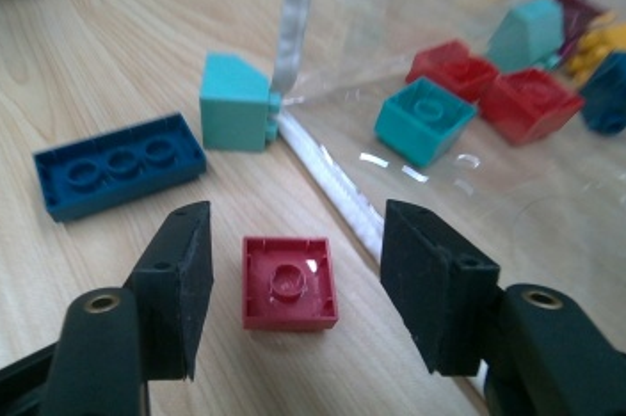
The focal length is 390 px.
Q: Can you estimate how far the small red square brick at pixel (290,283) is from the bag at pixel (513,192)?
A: ~12.1 cm
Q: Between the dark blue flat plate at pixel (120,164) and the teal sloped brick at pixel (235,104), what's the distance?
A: 5.6 cm or so.
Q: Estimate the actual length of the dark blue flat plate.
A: It comes to about 6.4 cm.
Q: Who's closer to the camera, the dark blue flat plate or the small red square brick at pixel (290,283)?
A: The small red square brick sits closer.
